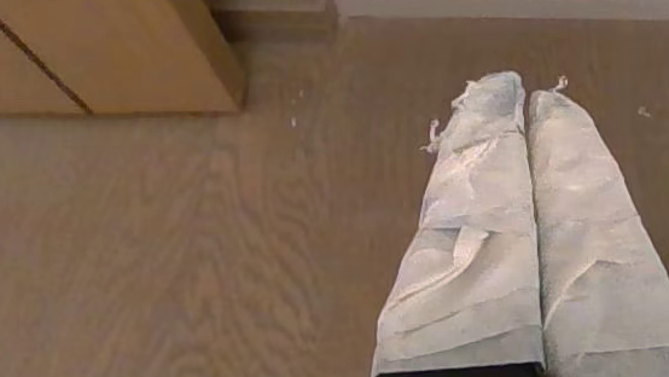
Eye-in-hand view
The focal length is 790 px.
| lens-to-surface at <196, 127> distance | 86 cm |
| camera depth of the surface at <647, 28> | 81 cm |
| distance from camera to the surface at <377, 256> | 77 cm |
